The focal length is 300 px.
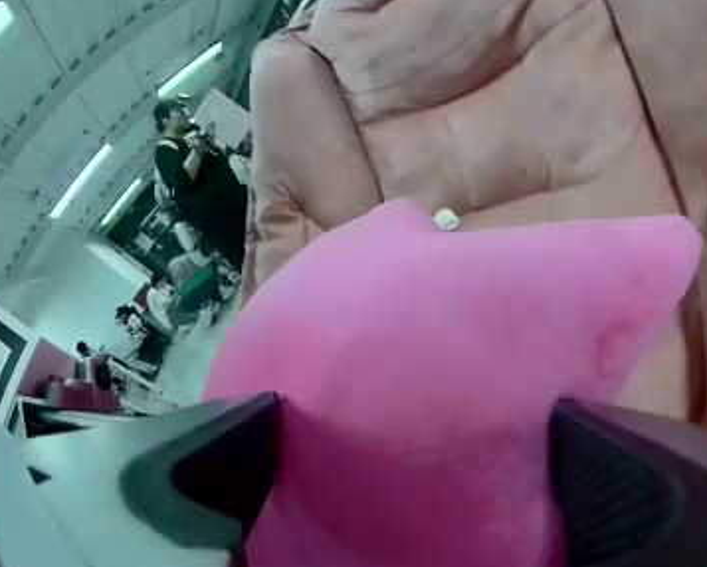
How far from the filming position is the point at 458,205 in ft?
1.147

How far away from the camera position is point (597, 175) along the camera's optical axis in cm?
20.1

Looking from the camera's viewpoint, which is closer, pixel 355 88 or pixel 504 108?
pixel 504 108

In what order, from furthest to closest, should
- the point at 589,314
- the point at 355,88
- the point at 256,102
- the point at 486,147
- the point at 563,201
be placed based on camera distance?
the point at 256,102 → the point at 355,88 → the point at 486,147 → the point at 563,201 → the point at 589,314

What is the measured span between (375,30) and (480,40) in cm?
13.1

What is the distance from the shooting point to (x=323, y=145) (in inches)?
15.47

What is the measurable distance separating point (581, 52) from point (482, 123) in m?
0.131

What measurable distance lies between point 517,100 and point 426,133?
4.78 inches

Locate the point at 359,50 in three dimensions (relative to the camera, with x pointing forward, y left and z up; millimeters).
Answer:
(316, 5, 291)

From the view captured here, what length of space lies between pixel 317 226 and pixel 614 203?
0.355 m

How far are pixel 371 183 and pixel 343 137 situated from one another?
0.077 m

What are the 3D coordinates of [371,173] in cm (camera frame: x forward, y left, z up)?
(40.8, -2.2, 15.6)

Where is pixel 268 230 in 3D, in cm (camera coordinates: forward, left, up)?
(40.9, 11.8, 7.0)

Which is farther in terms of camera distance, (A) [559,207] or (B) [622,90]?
(A) [559,207]

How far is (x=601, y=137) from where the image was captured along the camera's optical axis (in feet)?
0.608

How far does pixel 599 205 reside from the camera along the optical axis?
0.208 metres

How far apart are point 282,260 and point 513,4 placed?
0.393 metres

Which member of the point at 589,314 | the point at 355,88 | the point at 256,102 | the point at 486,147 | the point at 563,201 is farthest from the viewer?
the point at 256,102

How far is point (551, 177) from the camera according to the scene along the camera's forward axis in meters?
0.250

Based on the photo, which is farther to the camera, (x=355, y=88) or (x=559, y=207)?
(x=355, y=88)

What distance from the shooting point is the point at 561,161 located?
22.9 cm

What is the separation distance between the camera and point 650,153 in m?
0.157

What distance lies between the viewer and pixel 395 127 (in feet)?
1.191
